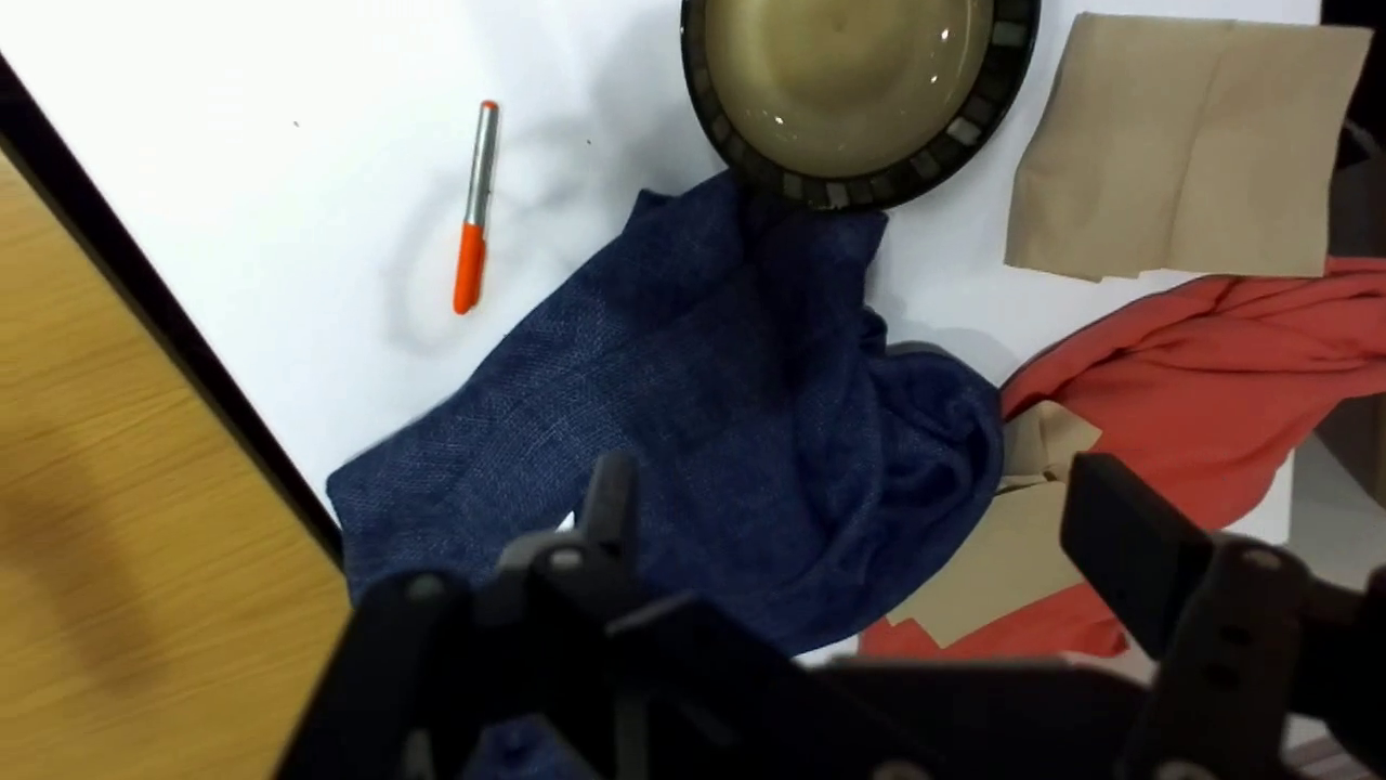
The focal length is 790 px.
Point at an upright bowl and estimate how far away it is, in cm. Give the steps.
Location: (846, 93)
Edge pixels: (694, 106), (1009, 106)
Apparent size = 1009 − 694 = 315 px
True size ≈ 18.9 cm
Depth = focal length × true size ÷ apparent size = 790 × 18.9 ÷ 315 = 47.4 cm
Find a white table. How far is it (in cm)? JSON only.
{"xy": [291, 250], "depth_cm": 50.1}
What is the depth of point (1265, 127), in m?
0.553
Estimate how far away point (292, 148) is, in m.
0.473
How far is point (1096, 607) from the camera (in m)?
0.652
